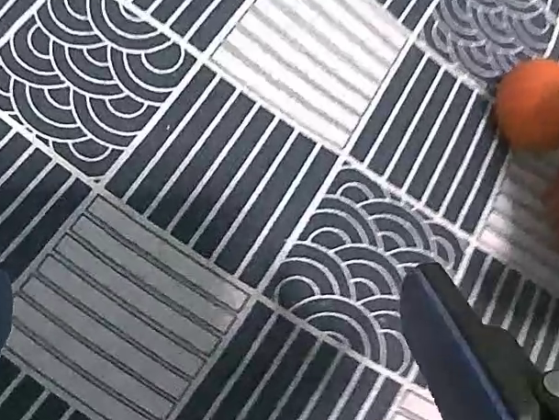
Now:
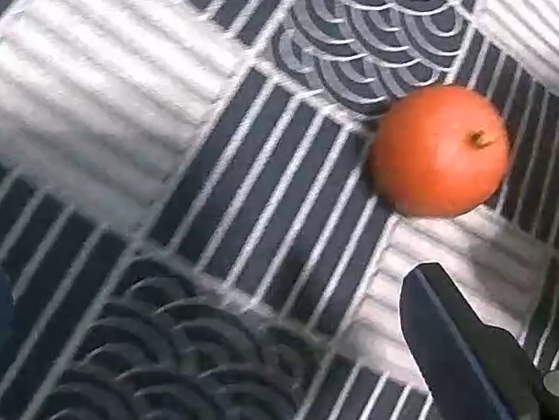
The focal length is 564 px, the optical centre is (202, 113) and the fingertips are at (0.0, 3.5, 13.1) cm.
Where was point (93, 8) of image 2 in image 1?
out of view
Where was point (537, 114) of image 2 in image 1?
out of view
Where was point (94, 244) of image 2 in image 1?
[314, 156]
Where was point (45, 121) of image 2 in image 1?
[279, 70]
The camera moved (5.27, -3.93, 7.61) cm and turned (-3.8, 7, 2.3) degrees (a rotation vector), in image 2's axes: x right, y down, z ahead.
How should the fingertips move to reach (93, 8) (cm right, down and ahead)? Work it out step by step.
In image 1: out of view, so can't triangulate
Estimated depth ≈ 18.1 cm
Right of the camera = (x - centre x) * depth / focal length = (93 - 202) * 18.1 / 564 = -3.5 cm
Down from the camera = (y - centre y) * depth / focal length = (8 - 113) * 18.1 / 564 = -3.4 cm
From the fingertips = (right, down, depth) - fingertips = (-3.5, -3.4, 18.1) - (0.0, 3.5, 13.1) = (-3.5, -6.9, 5.0) cm
Would the fingertips close on that exact spot? no
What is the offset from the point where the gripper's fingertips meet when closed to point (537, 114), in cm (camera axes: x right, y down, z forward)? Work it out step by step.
In image 1: out of view, so can't triangulate
Estimated depth ≈ 22.0 cm
Right of the camera ≈ 14.9 cm
Down from the camera ≈ 0.0 cm
From the fingertips = (right, down, depth) - fingertips = (14.9, 0.0, 22.0) - (0.0, 3.5, 13.1) = (14.9, -3.5, 8.9) cm
Would the fingertips close on that exact spot? no
